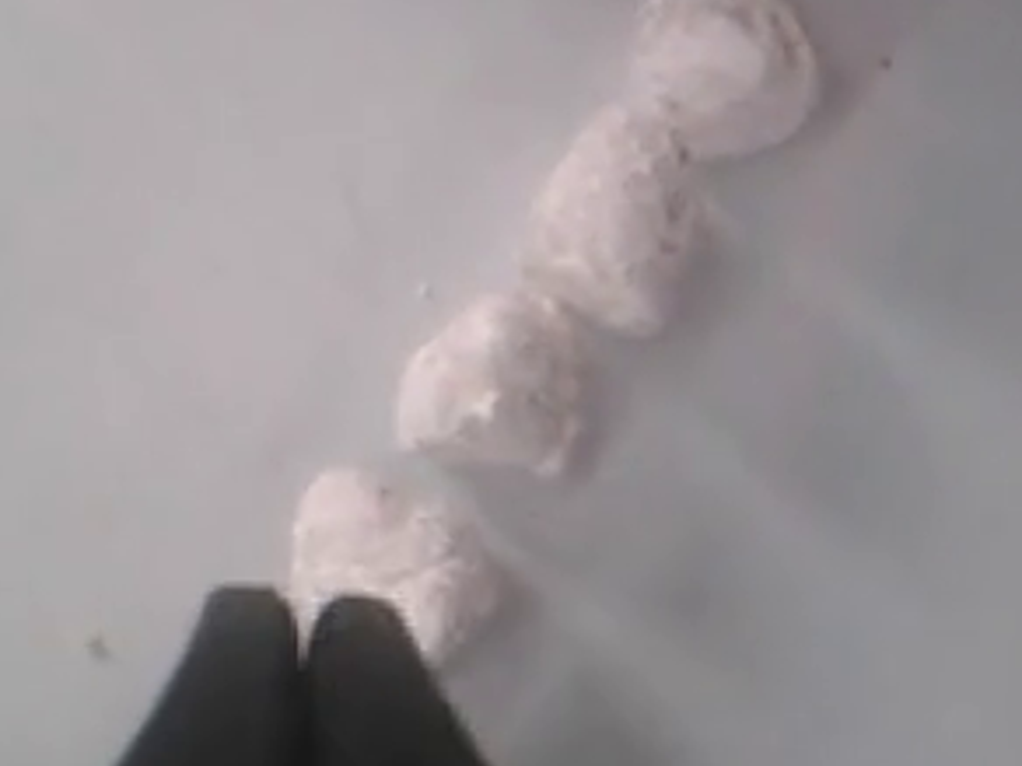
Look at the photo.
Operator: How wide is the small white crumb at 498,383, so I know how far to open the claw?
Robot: 1.7 cm
